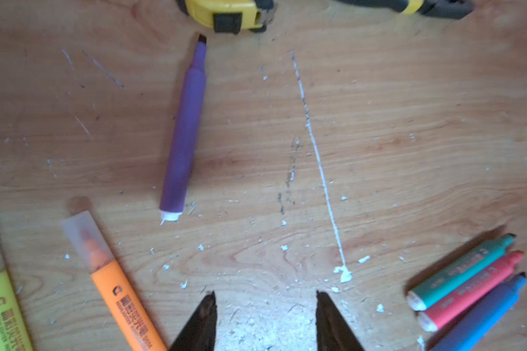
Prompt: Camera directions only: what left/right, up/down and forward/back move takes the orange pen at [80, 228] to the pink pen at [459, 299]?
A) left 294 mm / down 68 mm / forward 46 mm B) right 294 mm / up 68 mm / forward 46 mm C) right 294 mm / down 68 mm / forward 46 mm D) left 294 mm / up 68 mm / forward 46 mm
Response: C

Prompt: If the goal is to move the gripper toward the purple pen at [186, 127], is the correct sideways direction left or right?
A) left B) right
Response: A

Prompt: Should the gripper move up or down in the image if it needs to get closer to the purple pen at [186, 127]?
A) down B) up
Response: B

